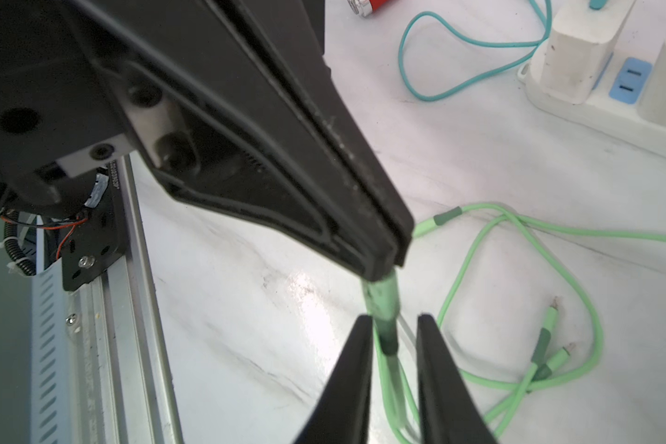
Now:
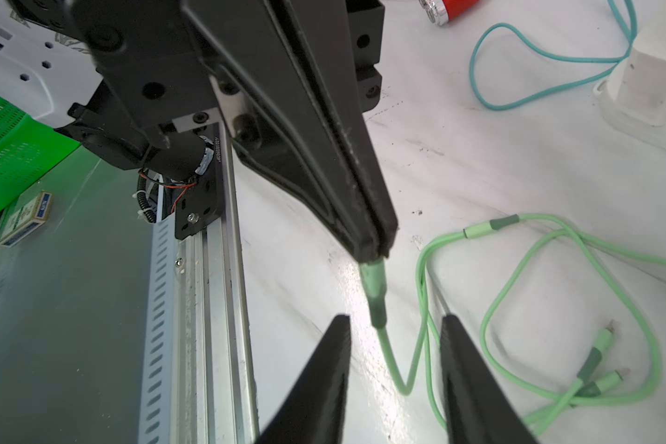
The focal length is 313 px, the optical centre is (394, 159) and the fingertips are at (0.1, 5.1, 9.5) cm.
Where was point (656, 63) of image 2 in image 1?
[574, 43]
